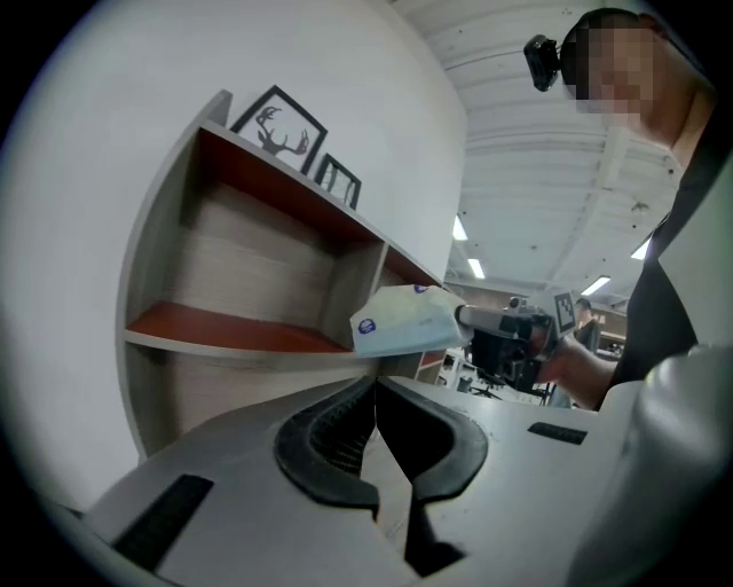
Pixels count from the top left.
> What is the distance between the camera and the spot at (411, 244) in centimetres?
58.8
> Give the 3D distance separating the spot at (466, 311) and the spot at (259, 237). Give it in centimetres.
33.8
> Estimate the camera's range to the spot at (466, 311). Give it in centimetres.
19.9
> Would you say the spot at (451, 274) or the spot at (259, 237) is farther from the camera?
spot at (451, 274)
